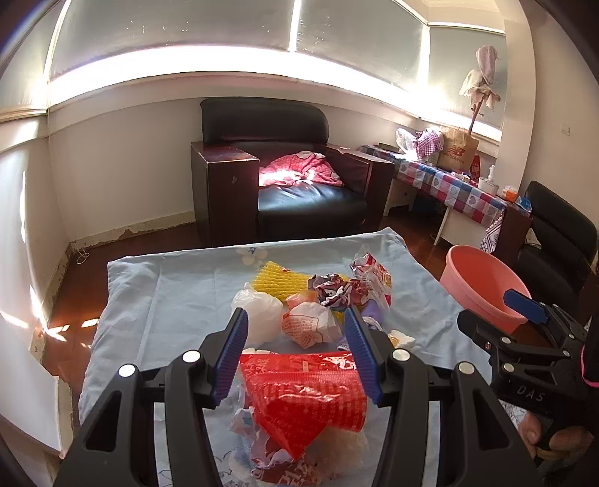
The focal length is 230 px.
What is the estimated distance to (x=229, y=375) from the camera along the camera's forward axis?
0.270 ft

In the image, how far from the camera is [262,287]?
11.90 inches

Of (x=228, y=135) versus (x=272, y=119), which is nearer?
(x=228, y=135)

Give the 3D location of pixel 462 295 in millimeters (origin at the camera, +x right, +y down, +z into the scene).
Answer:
(265, 65, 301)

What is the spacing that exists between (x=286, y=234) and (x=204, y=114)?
81.5 centimetres

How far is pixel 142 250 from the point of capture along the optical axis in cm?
114.6

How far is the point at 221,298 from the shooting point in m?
0.292

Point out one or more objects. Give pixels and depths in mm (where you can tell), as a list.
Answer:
- dark crumpled wrapper (333, 290)
- red plastic bag (305, 397): 107 mm
- white plastic ball (258, 315): 218 mm
- white crumpled wrapper (309, 324): 225 mm

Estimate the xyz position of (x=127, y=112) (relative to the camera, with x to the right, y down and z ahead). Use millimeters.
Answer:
(-944, -784, 831)

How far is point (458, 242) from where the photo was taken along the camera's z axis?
1374 mm

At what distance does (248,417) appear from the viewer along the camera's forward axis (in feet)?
0.478

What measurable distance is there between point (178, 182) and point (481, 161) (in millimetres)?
2494

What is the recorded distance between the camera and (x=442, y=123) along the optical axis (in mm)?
1707

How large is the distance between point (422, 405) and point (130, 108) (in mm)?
1500

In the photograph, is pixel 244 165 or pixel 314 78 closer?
pixel 244 165

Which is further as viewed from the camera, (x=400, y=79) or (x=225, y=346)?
(x=400, y=79)

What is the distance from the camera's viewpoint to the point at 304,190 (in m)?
1.052

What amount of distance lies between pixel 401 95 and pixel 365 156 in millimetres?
1319
